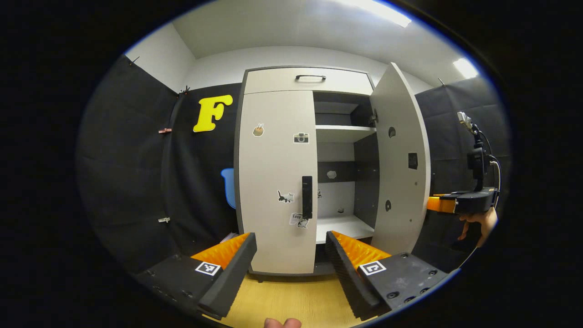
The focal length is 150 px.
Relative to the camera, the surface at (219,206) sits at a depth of thirty-four inches.
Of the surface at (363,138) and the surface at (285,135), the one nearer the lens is the surface at (285,135).
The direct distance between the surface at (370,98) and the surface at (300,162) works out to sixteen inches.
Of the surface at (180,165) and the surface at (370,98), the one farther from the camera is the surface at (180,165).
